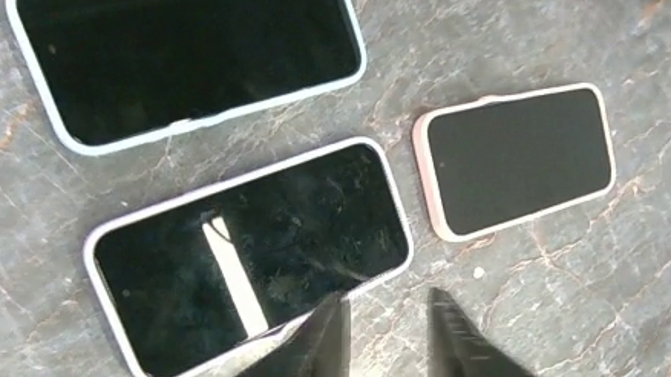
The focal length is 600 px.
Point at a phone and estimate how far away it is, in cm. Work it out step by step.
Pixel: (206, 272)
Opposite edges: (107, 316), (398, 200)
Size in pixels = √((398 − 107)² + (316 − 200)²) = 313 px
Real size ≈ 15.0 cm
Depth = focal length × real size / size in pixels = 600 × 15.0 / 313 = 28.8 cm
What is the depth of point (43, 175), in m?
0.247
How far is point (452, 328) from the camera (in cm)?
11.7
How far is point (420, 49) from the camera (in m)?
0.345
